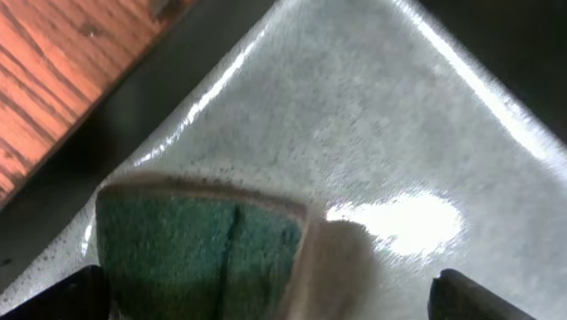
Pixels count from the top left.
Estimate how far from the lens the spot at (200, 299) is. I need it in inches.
3.6 in
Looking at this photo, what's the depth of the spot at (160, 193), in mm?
114 mm
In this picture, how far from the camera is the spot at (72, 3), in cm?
11.7 cm
